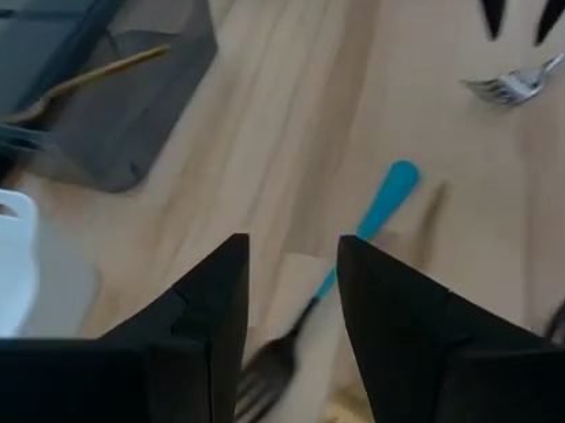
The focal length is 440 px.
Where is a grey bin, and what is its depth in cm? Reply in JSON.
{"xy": [98, 17], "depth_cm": 44.1}
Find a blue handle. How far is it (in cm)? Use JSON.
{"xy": [401, 178], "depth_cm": 28.9}
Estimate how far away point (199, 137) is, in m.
0.350
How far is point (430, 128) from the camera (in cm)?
30.9
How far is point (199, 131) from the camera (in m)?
0.353
